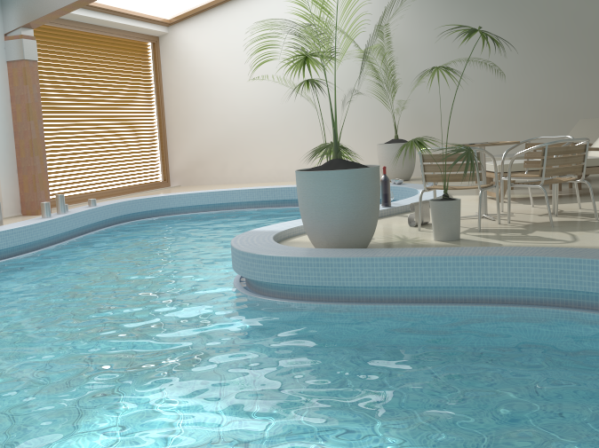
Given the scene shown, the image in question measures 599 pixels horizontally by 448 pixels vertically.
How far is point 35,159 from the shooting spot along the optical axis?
36.2ft

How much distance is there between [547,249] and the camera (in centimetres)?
517

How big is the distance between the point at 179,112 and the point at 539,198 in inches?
334

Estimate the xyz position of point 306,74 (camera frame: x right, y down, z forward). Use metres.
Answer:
(0.12, -2.79, 14.71)

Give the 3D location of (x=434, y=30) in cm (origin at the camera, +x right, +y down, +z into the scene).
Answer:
(236, -340, 1387)

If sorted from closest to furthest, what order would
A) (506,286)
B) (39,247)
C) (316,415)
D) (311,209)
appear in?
(316,415) < (506,286) < (311,209) < (39,247)

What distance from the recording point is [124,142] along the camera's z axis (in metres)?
14.8

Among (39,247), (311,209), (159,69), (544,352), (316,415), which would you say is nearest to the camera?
(316,415)

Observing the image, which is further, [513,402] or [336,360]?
[336,360]

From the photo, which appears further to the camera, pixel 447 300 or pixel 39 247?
pixel 39 247

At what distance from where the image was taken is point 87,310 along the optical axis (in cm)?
576

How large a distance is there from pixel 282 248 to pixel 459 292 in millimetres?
1378

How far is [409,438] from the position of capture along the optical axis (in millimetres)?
3069

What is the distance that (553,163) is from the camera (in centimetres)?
685

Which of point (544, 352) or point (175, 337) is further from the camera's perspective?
point (175, 337)

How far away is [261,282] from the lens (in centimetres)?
595

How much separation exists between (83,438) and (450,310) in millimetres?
2638

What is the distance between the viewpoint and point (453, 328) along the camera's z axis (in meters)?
4.65

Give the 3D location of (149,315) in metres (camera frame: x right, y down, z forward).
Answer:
(-1.04, 0.64, 5.46)

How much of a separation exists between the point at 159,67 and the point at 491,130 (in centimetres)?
656

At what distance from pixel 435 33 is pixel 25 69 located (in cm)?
702

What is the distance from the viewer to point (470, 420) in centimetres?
323

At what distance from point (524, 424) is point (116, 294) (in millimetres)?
3905
